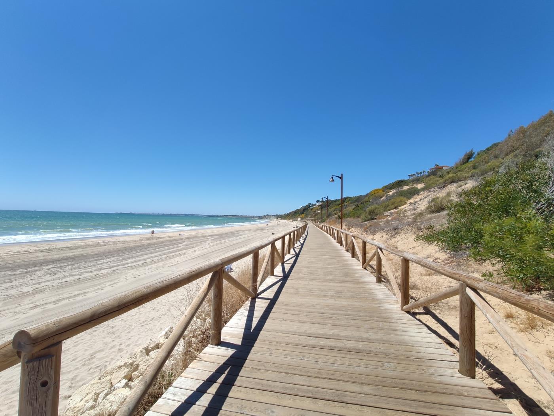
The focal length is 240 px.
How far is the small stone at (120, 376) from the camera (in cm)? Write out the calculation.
Edges: (110, 379), (131, 371)
Actual span ≈ 34.3 cm
Apparent span = sqrt((131 - 110)^2 + (379 - 371)^2) = 22 px
Distance = focal length * actual span / apparent span = 240 * 34.3 / 22 = 374.2 cm
